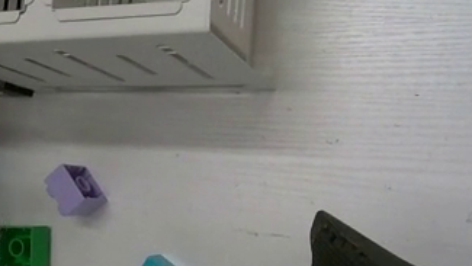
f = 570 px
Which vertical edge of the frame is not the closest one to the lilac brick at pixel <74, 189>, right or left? Right
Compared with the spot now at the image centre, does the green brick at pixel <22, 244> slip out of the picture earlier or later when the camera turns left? Later
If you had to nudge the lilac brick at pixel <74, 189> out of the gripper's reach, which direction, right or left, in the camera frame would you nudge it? Left
